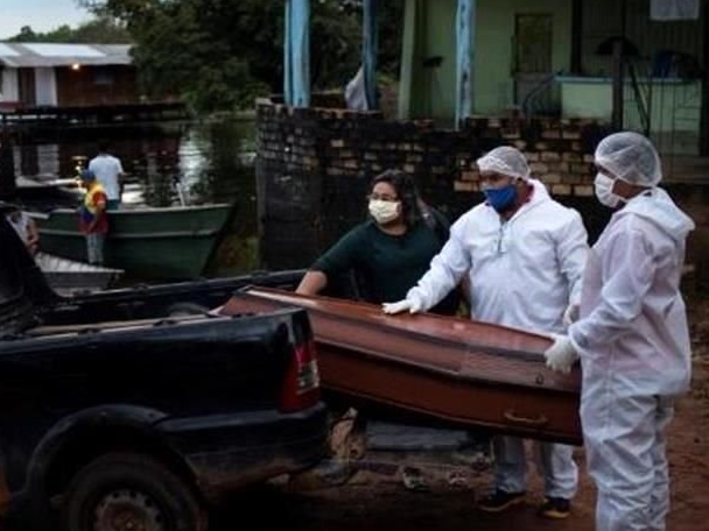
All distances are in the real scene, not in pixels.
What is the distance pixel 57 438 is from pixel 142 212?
40.2ft

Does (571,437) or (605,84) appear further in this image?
(605,84)

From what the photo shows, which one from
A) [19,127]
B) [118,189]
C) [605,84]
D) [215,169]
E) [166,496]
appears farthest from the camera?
[19,127]

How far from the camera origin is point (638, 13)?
17.9m

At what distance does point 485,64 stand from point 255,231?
18.6ft

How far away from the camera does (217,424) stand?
16.5 feet

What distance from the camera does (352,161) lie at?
15685mm

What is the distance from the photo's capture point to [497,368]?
5.19 m

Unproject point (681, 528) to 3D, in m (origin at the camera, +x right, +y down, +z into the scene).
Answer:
(1.50, 1.21, 5.76)

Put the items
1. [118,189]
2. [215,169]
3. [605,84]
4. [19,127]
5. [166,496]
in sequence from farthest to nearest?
[19,127] → [215,169] → [118,189] → [605,84] → [166,496]

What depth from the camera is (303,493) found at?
6528mm

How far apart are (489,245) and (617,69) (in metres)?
7.55

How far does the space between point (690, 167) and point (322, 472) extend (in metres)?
8.36

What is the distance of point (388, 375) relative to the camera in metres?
5.41

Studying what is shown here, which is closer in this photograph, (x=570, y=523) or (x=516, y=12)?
(x=570, y=523)

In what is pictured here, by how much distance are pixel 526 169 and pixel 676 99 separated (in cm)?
1002

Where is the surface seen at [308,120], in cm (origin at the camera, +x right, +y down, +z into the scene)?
(-61, -193, 1636)

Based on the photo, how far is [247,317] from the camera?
5.07m

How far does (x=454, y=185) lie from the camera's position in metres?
13.9

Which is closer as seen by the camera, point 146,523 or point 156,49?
point 146,523

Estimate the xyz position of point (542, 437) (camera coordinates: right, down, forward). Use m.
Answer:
(0.78, 0.71, 5.18)

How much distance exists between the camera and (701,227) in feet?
38.8

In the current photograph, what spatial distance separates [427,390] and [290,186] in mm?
12086
